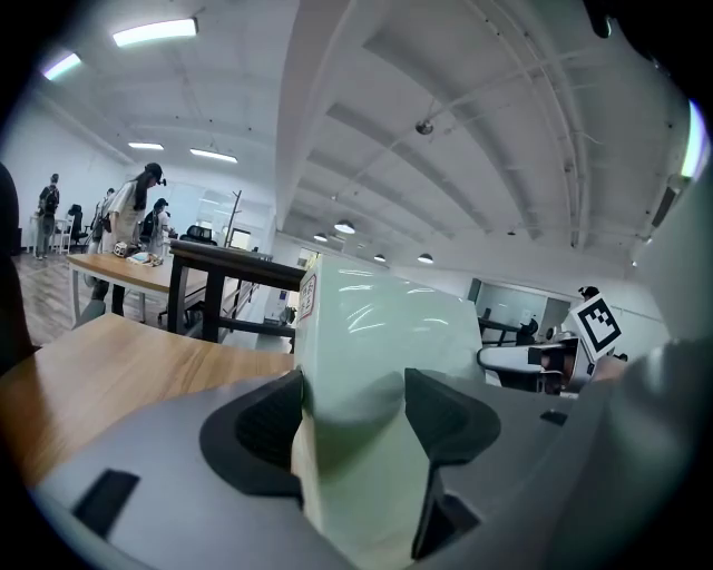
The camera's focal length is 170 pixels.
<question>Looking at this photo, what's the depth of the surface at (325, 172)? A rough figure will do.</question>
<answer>It's roughly 13 feet from the lens.</answer>
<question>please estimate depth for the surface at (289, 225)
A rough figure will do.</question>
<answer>It's about 23 feet away.</answer>
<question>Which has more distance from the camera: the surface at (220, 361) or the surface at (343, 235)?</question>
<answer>The surface at (343, 235) lies farther out.</answer>
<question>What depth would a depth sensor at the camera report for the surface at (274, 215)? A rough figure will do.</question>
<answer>Depth: 15 feet.</answer>
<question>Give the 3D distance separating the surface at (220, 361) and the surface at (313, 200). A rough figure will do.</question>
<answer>~22 feet</answer>
